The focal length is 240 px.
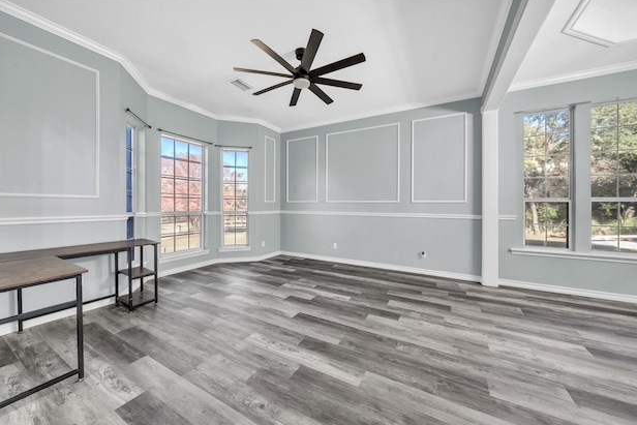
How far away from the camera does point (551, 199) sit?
3.42 m

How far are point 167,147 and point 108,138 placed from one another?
1251 mm

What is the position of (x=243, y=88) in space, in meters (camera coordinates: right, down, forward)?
(-1.15, -1.89, 3.60)

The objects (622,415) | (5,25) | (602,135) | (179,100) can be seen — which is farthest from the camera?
(179,100)

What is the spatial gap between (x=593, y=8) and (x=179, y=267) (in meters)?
5.95

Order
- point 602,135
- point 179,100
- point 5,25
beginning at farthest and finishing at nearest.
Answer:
point 179,100 > point 602,135 > point 5,25

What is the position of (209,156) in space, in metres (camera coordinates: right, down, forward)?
(-2.13, -1.08, 4.56)

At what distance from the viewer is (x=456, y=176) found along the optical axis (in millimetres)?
3872

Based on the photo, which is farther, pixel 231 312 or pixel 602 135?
pixel 602 135

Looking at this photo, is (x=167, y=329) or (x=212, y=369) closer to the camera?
(x=212, y=369)

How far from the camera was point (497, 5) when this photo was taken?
211 cm

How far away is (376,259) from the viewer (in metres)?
4.52

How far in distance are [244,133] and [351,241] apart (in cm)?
311

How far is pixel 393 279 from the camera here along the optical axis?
3.78m

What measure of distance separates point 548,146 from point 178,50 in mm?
5050

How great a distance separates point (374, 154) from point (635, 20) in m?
3.03

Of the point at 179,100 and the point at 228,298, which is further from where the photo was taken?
the point at 179,100

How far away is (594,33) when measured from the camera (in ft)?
8.09

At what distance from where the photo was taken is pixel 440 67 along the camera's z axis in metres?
3.07

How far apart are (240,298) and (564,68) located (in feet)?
16.5

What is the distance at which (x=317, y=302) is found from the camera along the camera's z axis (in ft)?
9.35

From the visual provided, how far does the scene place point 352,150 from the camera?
4751mm

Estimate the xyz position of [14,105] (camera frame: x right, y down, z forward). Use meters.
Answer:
(-2.78, -0.97, 2.12)
